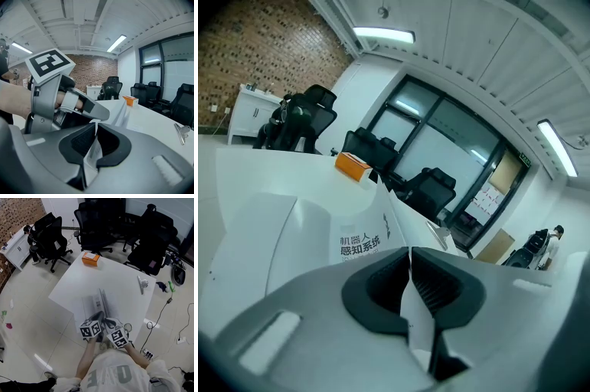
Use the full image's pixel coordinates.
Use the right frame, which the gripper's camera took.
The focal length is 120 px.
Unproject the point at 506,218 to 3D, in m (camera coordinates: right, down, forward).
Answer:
(2.263, 0.490, 1.695)

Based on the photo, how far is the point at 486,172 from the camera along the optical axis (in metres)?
1.871

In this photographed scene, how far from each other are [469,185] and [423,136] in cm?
137.6

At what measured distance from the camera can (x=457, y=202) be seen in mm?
2172

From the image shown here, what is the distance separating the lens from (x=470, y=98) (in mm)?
1410

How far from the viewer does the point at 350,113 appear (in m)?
1.950

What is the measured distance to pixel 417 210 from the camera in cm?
141.5

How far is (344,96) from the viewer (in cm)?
189.7

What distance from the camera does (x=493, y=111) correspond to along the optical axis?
129.7cm

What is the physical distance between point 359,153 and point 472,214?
246.1cm

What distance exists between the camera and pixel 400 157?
2.234 metres

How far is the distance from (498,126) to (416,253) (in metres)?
2.821

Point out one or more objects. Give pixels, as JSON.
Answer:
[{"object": "white leaf", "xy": [417, 306]}]

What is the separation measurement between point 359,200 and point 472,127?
2.602 meters

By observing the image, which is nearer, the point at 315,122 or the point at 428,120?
the point at 315,122

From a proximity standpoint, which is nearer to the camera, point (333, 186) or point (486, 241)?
point (333, 186)

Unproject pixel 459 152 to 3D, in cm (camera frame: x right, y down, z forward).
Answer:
(128.4, -86.4, 197.0)

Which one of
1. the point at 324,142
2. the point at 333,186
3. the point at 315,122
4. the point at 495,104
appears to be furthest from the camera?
the point at 324,142
